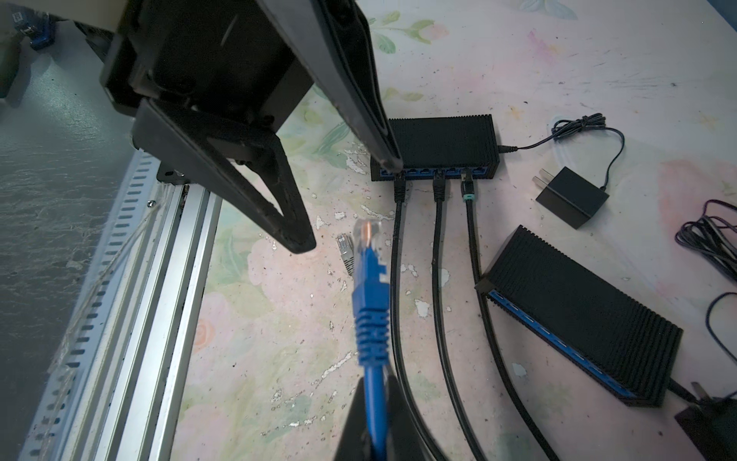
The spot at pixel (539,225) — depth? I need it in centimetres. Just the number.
27.5
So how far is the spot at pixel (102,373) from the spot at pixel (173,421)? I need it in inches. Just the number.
3.5
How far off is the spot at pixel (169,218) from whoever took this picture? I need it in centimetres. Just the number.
31.4
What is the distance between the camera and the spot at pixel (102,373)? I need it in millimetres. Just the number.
251
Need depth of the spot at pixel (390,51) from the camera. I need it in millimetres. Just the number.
403
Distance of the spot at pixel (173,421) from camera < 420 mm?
Yes
